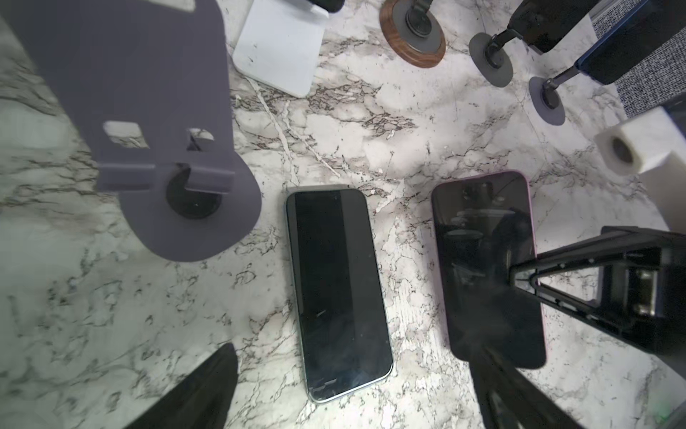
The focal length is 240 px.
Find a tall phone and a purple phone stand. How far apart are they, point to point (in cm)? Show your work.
Tall phone: at (341, 311), depth: about 18.4 cm
Purple phone stand: at (132, 61), depth: about 8.6 cm
Difference across the image: about 13.8 cm
Depth difference = 18.4 - 8.6 = 9.8 cm
Total distance = sqrt(difference across the image^2 + depth difference^2) = sqrt(13.8^2 + 9.8^2) = 16.9 cm
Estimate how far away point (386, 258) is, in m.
0.22
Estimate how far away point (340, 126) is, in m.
0.23
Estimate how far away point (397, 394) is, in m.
0.20
